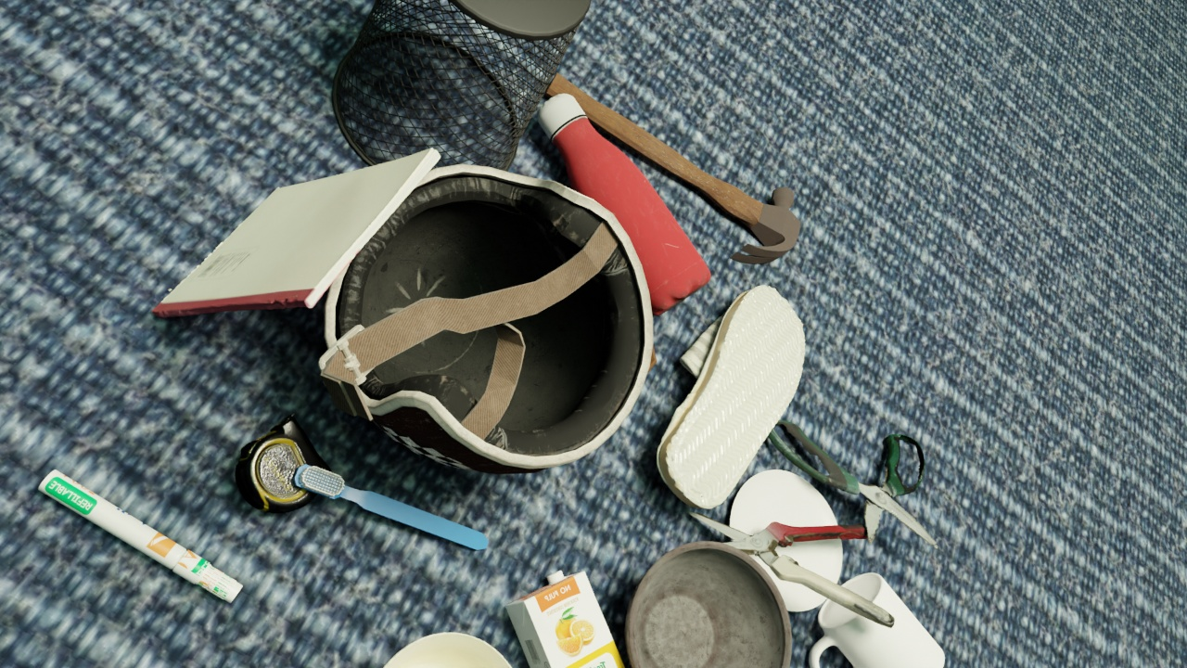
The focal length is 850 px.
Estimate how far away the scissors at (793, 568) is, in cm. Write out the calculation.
Edge pixels: (690, 514), (893, 624)
Actual span across the view: about 20.9 cm
Apparent span = sqrt((893 - 690)^2 + (624 - 514)^2) = 231 px
Distance = focal length * actual span / apparent span = 850 * 20.9 / 231 = 76.9 cm
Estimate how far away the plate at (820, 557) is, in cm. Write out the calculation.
Edge pixels: (742, 484), (823, 603)
Actual span across the view: about 13.9 cm
Apparent span = sqrt((823 - 742)^2 + (603 - 484)^2) = 144 px
Distance = focal length * actual span / apparent span = 850 * 13.9 / 144 = 82.0 cm
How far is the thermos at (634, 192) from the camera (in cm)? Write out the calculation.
Edge pixels: (553, 95), (686, 296)
Actual span across the view: about 24.0 cm
Apparent span = sqrt((686 - 553)^2 + (296 - 95)^2) = 241 px
Distance = focal length * actual span / apparent span = 850 * 24.0 / 241 = 84.6 cm
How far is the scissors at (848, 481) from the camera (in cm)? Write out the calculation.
Edge pixels: (768, 441), (925, 460)
Actual span across the view: about 16.4 cm
Apparent span = sqrt((925 - 768)^2 + (460 - 441)^2) = 158 px
Distance = focal length * actual span / apparent span = 850 * 16.4 / 158 = 88.2 cm
